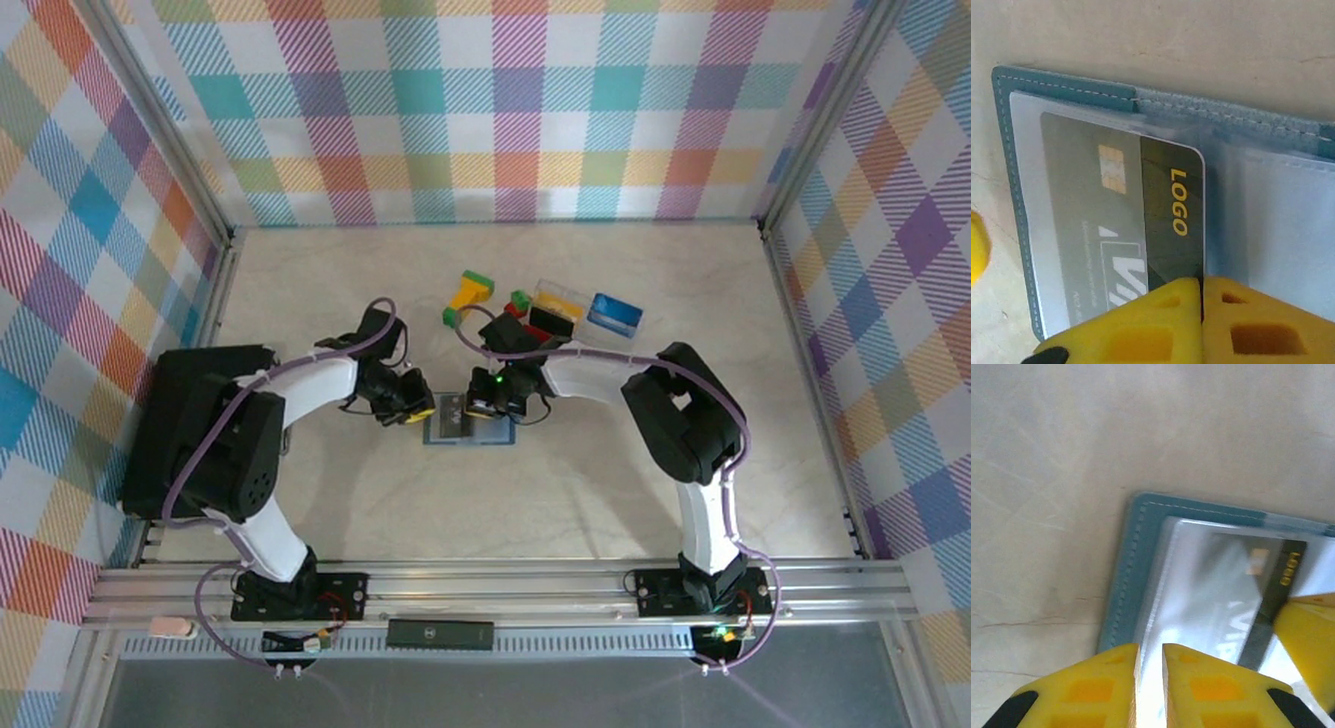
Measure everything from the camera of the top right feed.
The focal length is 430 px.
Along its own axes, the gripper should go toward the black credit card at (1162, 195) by 9 mm to the left and 19 mm up.
